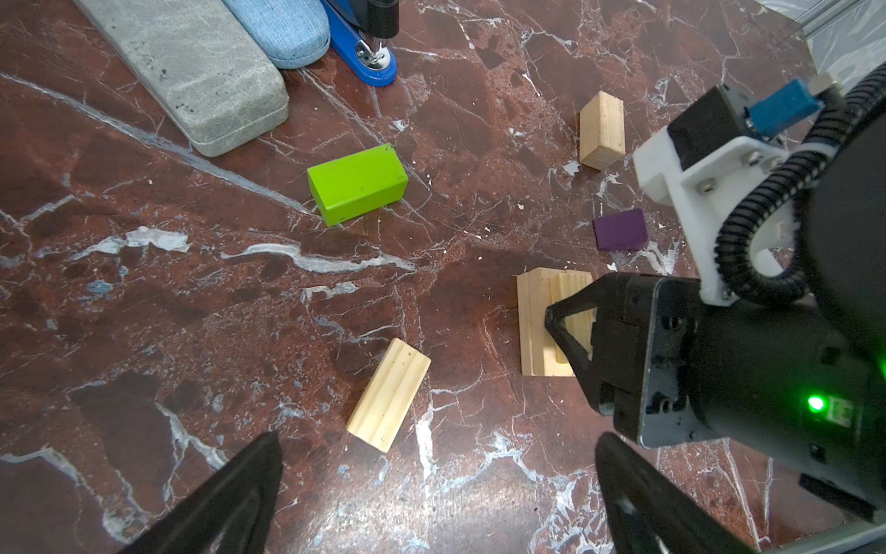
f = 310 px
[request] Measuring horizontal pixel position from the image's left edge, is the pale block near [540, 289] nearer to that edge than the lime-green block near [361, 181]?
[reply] no
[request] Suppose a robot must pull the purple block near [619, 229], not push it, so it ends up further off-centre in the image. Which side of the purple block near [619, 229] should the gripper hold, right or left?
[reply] right
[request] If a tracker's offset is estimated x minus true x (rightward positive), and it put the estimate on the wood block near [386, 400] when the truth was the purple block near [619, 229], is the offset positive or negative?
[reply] negative
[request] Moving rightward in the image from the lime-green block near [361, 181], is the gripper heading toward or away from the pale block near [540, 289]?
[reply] toward
